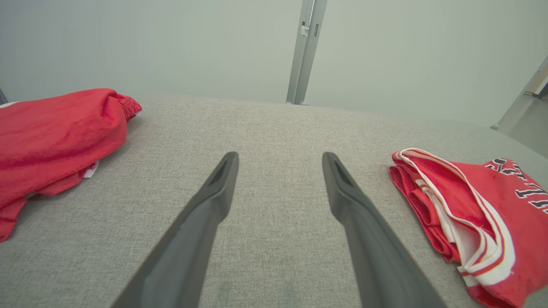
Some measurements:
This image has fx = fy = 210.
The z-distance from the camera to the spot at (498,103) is 87.3 centimeters.
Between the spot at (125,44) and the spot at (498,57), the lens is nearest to the spot at (125,44).
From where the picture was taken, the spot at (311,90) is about 76.9 centimeters away.
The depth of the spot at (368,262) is 6.0 centimeters.
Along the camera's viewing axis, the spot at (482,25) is 67.8 centimeters out.
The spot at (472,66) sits 76.2 centimeters from the camera.
